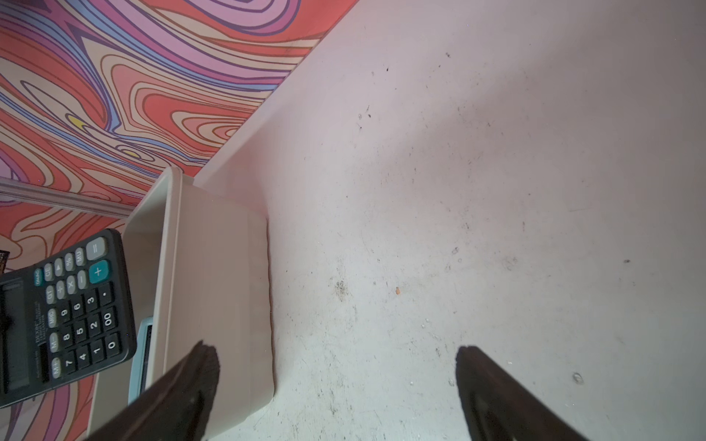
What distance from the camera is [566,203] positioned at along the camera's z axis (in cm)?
17.3

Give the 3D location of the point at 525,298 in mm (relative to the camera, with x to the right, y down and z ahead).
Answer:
(133, 53, 177)

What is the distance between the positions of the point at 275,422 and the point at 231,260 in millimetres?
196

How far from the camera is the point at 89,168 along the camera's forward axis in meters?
0.62

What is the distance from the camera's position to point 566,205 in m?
0.17

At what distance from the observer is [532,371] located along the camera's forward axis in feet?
0.55

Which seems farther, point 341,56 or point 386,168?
point 341,56

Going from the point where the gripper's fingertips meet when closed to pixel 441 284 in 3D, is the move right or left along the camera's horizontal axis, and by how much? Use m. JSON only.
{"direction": "right", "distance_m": 0.087}

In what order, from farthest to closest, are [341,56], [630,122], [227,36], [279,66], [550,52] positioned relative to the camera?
[279,66]
[227,36]
[341,56]
[550,52]
[630,122]

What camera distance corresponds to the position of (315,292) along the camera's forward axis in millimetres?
306

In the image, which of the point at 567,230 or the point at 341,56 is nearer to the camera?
the point at 567,230

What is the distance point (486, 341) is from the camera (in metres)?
0.19

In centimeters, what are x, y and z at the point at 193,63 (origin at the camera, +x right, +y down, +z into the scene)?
(-26.9, -26.7, 45.2)

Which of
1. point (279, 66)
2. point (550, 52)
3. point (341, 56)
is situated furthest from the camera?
point (279, 66)

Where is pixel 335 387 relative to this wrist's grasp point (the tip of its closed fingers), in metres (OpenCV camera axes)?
(-0.007, 0.116, 0.167)

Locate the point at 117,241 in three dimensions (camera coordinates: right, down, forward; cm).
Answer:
(-23.2, 2.1, 25.7)

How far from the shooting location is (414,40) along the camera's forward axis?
0.29 meters

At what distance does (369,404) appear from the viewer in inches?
9.26

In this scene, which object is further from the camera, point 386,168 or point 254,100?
point 254,100

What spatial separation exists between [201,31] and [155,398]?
1.688 feet

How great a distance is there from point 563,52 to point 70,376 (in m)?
0.52

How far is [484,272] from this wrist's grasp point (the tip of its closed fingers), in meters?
0.15

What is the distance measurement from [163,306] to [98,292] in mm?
77

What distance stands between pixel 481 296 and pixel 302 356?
213mm

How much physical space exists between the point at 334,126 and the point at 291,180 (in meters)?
0.10

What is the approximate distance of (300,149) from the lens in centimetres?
38.3

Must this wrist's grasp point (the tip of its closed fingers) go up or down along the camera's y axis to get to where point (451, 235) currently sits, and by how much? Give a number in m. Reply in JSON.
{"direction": "up", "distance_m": 0.038}
